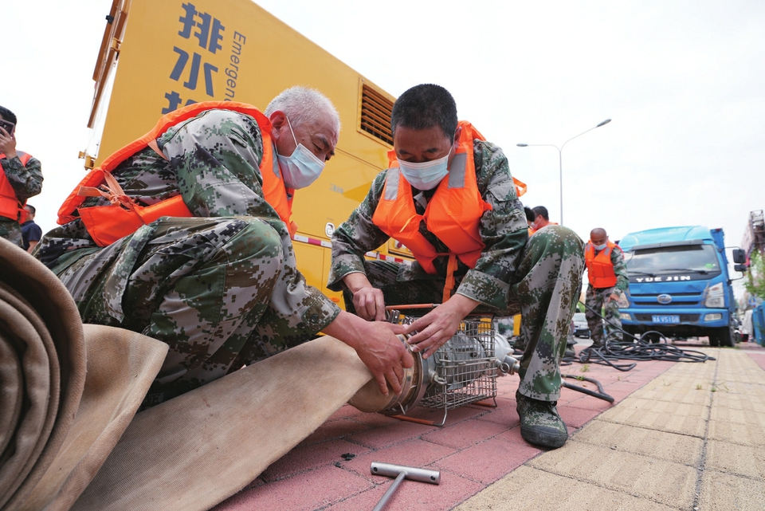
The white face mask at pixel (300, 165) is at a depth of one hundred thirty-one centimetres.
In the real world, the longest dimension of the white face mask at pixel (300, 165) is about twenty centimetres.
